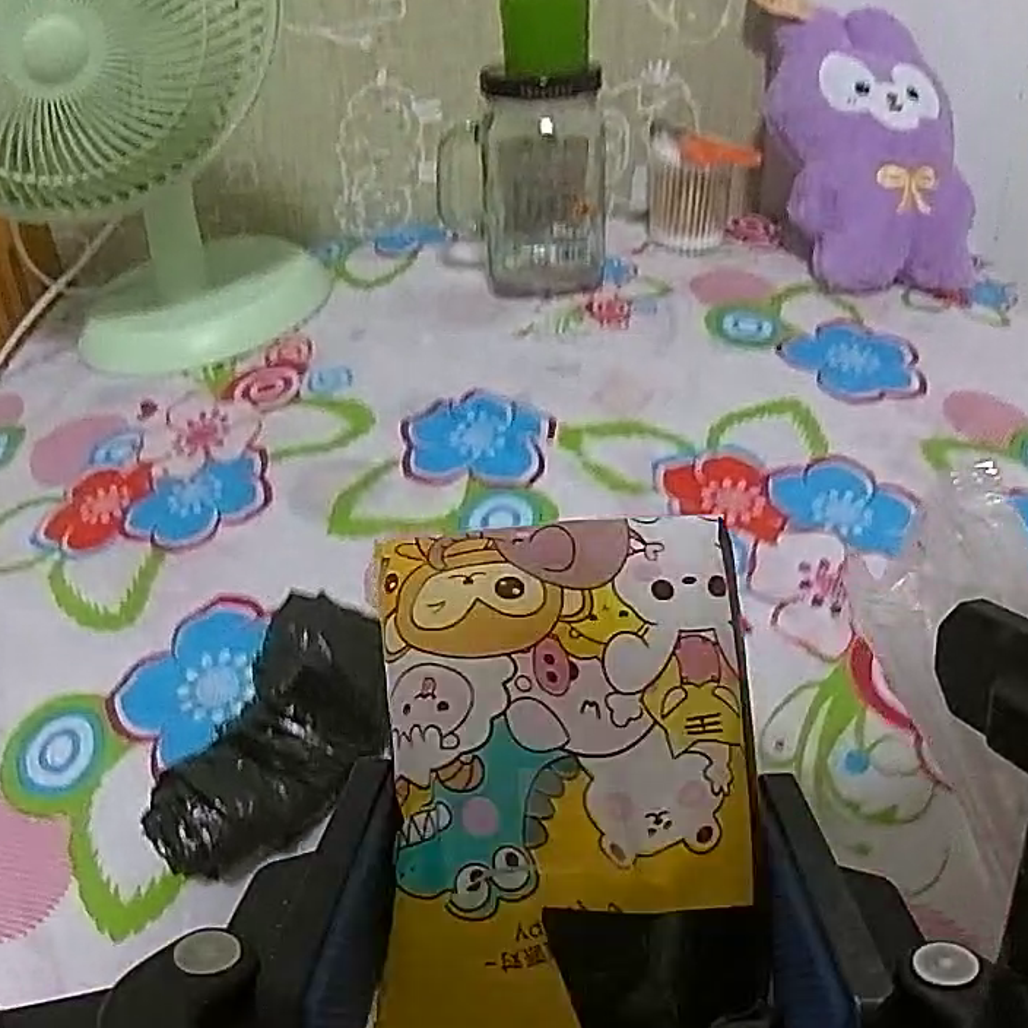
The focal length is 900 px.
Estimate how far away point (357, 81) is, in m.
0.558
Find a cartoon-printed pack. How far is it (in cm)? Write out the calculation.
Position in the image: (568, 746)
Endpoints: (397, 790), (751, 790)
Size in pixels = 751 - 397 = 354 px
True size: about 4.1 cm
Depth = focal length * true size / size in pixels = 900 * 4.1 / 354 = 10.4 cm
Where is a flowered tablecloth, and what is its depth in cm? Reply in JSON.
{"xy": [503, 440], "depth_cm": 42.2}
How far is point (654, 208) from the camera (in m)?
0.590
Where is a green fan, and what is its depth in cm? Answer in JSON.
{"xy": [79, 45], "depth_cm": 31.8}
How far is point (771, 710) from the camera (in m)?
0.300
